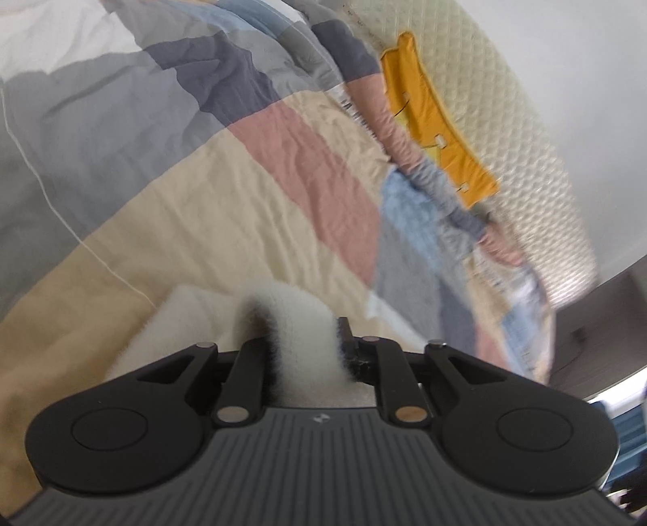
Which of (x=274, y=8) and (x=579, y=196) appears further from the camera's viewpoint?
(x=579, y=196)

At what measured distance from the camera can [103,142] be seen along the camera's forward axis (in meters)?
0.18

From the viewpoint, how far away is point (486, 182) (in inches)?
38.62

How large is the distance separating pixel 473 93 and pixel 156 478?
1.25 metres

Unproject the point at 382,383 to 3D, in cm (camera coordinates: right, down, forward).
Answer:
(1.5, 3.3, 7.3)

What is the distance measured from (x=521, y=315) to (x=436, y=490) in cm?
100.3

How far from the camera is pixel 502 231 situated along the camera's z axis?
1.08 metres

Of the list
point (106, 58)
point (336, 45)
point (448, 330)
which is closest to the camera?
point (106, 58)

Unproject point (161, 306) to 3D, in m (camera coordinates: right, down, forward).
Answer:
(-0.099, 0.031, 0.166)

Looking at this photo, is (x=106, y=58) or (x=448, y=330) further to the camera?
(x=448, y=330)

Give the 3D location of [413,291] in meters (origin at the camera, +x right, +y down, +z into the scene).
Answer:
(0.138, 0.056, 0.452)

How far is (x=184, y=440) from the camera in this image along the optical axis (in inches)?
1.90

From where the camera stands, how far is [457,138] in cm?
94.2

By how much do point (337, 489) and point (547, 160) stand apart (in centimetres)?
137.7

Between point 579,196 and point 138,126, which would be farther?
point 579,196

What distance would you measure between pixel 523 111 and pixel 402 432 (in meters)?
1.29

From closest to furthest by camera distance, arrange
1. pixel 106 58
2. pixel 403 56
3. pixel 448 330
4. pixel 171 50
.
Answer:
1. pixel 106 58
2. pixel 171 50
3. pixel 448 330
4. pixel 403 56

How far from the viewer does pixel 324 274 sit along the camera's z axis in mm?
323

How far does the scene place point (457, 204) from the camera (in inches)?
30.54

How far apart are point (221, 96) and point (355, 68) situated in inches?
15.17

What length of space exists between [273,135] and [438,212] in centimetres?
50.0

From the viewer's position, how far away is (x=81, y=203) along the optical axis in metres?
0.15

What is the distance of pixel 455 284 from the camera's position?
0.61 metres
